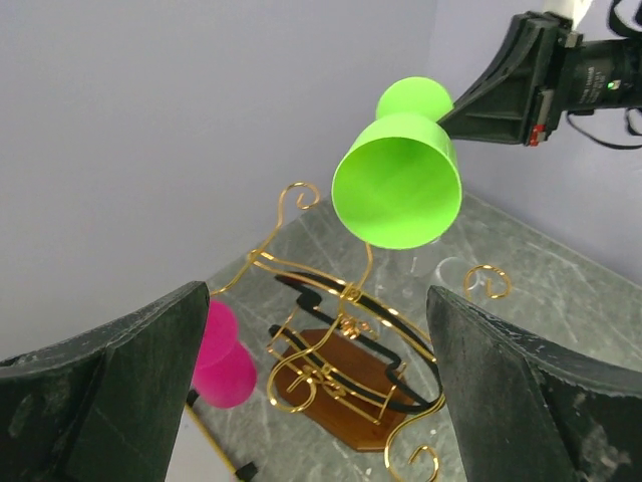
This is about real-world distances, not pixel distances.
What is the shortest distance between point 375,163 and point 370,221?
0.136 feet

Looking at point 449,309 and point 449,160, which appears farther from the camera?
point 449,160

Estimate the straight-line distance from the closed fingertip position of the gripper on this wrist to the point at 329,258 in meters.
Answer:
0.655

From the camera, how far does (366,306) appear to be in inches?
15.62

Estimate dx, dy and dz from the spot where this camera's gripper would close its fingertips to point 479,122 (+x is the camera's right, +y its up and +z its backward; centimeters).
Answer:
(14.7, 13.1, -21.2)

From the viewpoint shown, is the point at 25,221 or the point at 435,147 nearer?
the point at 435,147

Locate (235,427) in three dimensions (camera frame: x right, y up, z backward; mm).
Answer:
(-129, -280, -596)

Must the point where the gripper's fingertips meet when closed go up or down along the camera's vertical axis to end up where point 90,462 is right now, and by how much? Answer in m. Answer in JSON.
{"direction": "down", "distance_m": 0.024}

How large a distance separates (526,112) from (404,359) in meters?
0.441

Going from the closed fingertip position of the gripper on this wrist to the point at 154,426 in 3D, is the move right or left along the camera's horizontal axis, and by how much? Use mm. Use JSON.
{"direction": "left", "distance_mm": 45}

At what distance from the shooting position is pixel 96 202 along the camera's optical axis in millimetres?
535

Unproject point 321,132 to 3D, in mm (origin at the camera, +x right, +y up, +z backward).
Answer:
(3, 222, -783)

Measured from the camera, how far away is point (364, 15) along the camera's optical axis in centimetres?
68.2

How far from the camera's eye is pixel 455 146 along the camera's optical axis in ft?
3.023

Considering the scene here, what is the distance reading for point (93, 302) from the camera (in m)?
0.621

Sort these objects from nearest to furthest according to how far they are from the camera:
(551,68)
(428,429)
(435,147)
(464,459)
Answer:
(464,459)
(435,147)
(551,68)
(428,429)

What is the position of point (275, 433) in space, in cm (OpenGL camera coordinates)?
(-6.7, -28.5, -58.8)

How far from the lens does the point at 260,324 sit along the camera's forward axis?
0.710 m

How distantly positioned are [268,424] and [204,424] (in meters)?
0.099

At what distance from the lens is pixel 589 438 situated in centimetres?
6.0

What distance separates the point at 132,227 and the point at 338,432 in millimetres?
436

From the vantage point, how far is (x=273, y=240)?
841 mm

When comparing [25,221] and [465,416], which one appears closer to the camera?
[465,416]

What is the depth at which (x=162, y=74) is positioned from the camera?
19.77 inches

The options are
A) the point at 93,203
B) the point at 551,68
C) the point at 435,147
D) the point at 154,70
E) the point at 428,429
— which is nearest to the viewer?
the point at 435,147

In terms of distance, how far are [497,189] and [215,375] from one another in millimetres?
749

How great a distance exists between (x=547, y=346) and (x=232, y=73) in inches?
22.91
